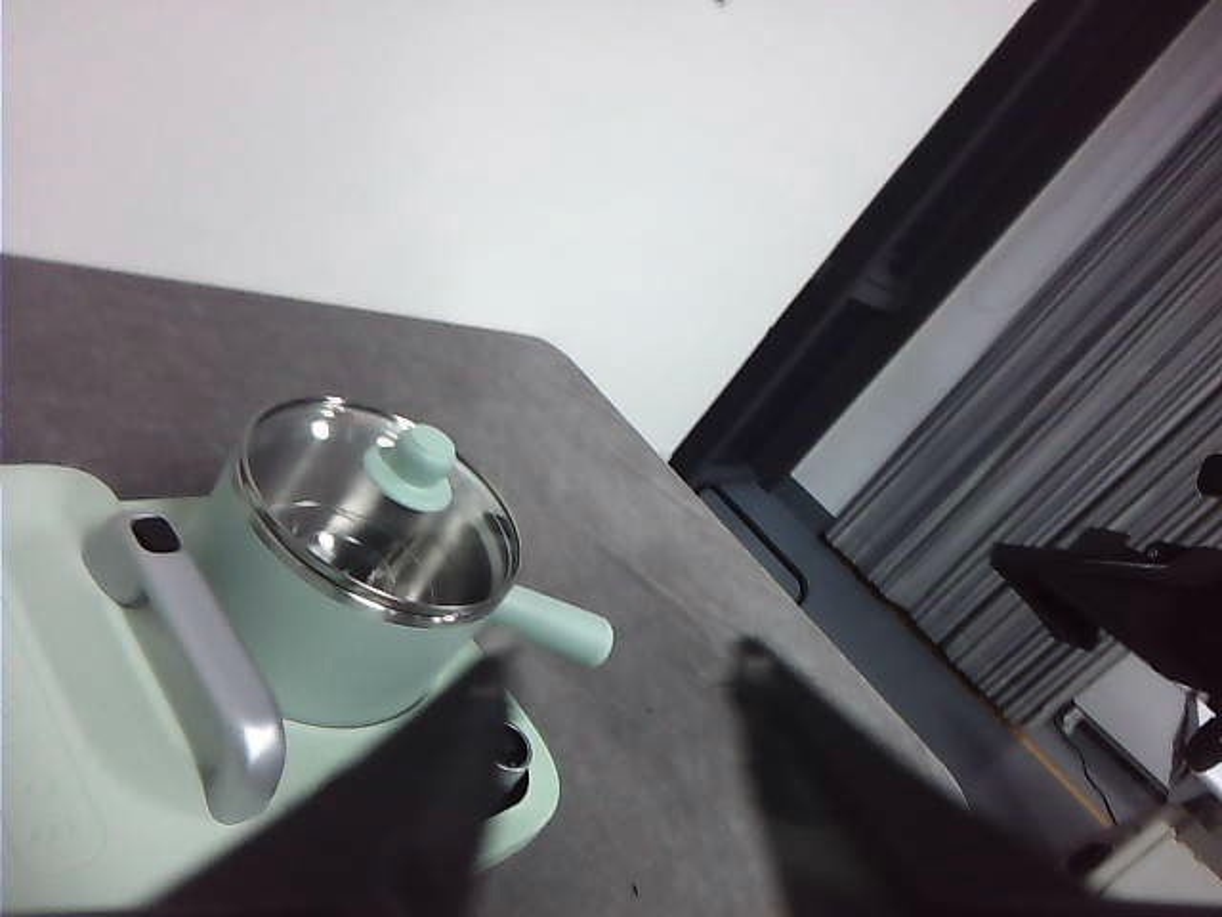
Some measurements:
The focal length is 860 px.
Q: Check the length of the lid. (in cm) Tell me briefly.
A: Estimated 15.3 cm.
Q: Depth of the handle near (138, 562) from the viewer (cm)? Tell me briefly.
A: Approximately 36.0 cm.
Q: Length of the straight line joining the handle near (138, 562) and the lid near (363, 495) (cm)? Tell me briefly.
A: Looks like 10.6 cm.
